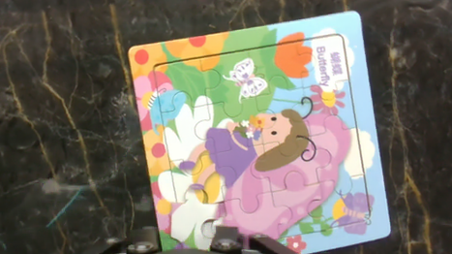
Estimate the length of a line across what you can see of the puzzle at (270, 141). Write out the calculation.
True size ≈ 14.8 cm
Edge pixels: (147, 161), (375, 125)
Size in the image = √((375 − 147)² + (161 − 125)²) = 231 px
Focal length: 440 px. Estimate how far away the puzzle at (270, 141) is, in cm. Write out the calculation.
Distance from the camera = focal length × true size / size in the image = 440 × 14.8 / 231 = 28.2 cm
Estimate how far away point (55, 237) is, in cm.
26.9
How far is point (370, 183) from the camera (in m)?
0.28
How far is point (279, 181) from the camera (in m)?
0.28
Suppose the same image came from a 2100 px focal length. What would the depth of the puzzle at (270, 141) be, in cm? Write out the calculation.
Distance from the camera = focal length × true size / size in the image = 2100 × 14.8 / 231 = 134.5 cm
